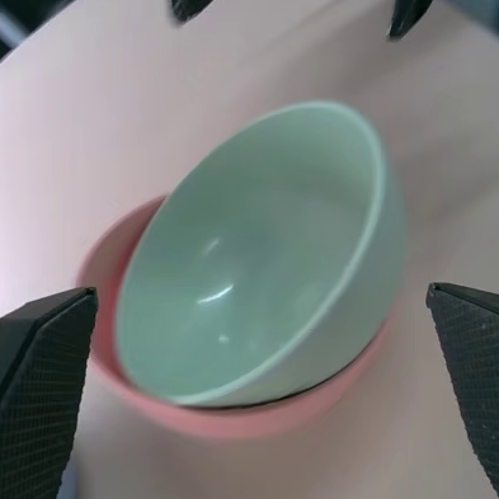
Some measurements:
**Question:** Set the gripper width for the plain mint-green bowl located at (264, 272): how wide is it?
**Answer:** Around 122 millimetres, I'd say.

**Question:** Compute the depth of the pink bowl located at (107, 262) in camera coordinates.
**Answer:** The camera is 241 millimetres from the pink bowl located at (107, 262).

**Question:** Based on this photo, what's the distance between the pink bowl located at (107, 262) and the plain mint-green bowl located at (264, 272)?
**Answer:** 76 millimetres or so.

